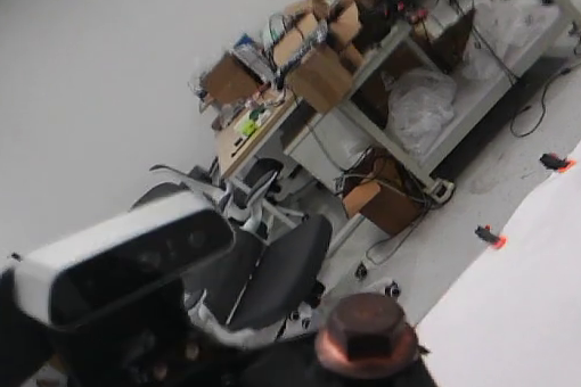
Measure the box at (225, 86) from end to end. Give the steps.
Real size: about 27.6 cm
Edge pixels: (214, 99), (244, 68)
Size in the image = sqrt((244 - 214)^2 + (99 - 68)^2) = 43 px
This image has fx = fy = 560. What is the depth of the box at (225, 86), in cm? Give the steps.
Distance from the camera = focal length * real size / size in the image = 560 * 27.6 / 43 = 359.4 cm
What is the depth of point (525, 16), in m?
2.882
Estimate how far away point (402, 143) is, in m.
2.924
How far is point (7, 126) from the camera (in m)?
3.620
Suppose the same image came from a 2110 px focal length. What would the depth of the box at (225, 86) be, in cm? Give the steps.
Distance from the camera = focal length * real size / size in the image = 2110 * 27.6 / 43 = 1354.3 cm
